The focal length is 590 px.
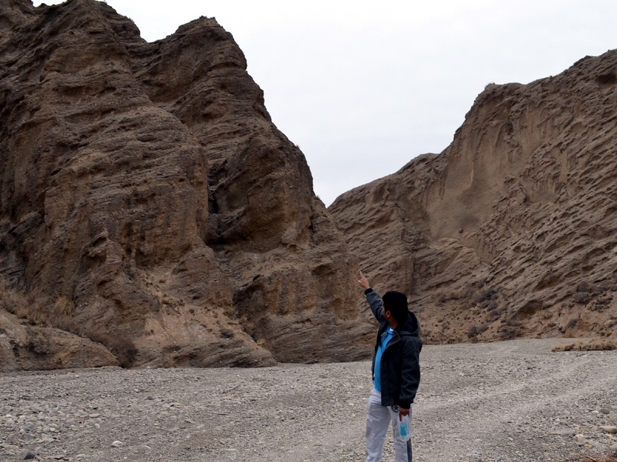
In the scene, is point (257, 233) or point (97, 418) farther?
point (257, 233)

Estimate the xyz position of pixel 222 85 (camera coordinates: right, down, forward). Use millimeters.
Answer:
(-3847, -6562, 26803)

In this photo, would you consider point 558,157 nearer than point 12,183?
No

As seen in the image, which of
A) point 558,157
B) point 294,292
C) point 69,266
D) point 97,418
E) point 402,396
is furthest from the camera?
point 558,157

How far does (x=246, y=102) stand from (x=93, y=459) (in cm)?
2172

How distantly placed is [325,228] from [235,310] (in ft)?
18.2

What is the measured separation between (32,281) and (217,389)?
32.6 ft

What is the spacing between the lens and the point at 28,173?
2112 centimetres

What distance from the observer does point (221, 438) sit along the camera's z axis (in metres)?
8.06

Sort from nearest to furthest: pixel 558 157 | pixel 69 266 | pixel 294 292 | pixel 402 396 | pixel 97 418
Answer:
pixel 402 396 → pixel 97 418 → pixel 69 266 → pixel 294 292 → pixel 558 157

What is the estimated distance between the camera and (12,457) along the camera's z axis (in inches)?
271

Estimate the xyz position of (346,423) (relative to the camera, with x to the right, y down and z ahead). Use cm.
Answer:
(60, 301, 924)

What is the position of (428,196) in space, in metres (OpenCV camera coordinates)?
(10.88, -3.15, 53.69)

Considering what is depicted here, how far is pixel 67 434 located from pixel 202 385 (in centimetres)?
455

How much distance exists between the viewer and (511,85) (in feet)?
170

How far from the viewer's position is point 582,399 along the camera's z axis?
10341 millimetres

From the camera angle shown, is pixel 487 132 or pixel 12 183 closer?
pixel 12 183

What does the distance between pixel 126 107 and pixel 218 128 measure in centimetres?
485

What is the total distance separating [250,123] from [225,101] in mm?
1537

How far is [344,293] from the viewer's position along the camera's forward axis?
932 inches

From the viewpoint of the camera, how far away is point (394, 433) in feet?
17.9

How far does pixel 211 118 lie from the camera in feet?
87.2

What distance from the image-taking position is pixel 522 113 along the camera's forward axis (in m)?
49.3
